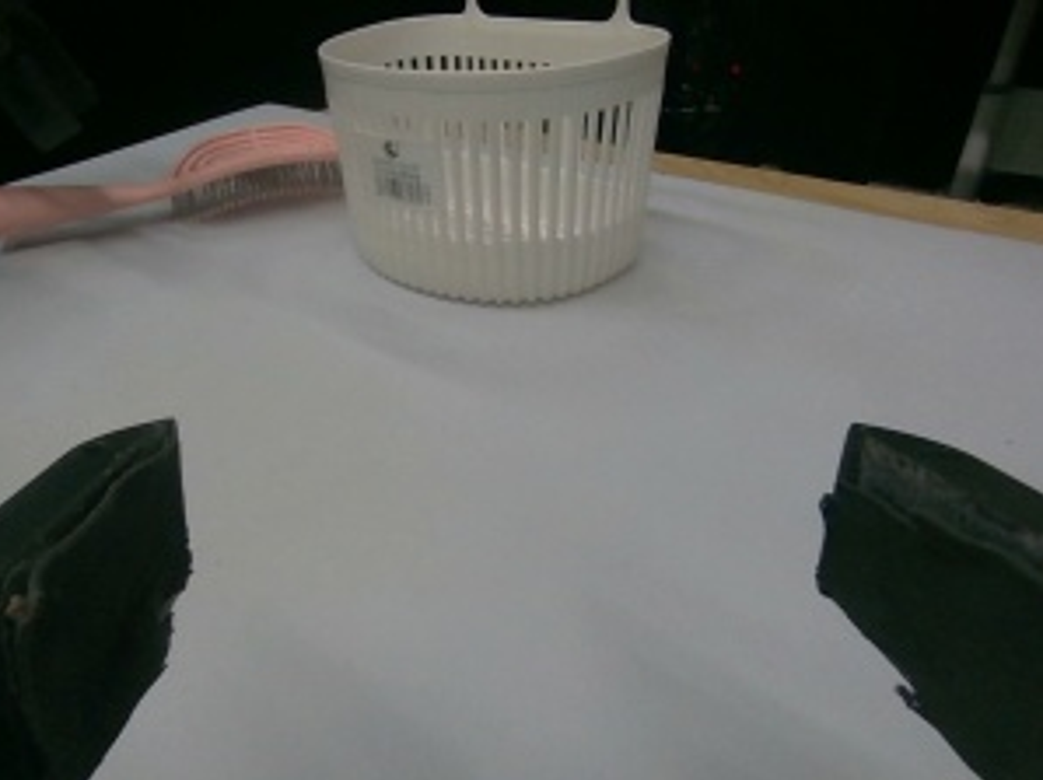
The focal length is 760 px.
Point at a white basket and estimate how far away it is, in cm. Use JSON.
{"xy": [491, 110], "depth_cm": 28.9}
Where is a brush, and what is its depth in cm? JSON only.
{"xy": [271, 162], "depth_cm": 46.7}
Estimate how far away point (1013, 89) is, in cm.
136.3
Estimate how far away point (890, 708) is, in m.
0.175
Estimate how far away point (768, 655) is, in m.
0.189
